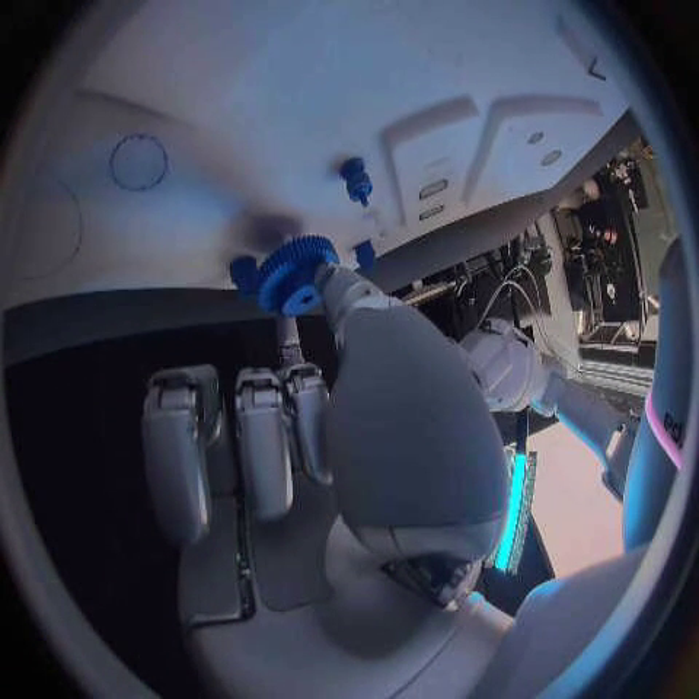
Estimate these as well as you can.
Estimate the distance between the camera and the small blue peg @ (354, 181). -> The camera is 0.090m from the small blue peg @ (354, 181).
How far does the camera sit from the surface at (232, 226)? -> Around 0.096m.
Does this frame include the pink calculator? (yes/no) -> no
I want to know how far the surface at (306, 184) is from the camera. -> The depth is 0.093m.
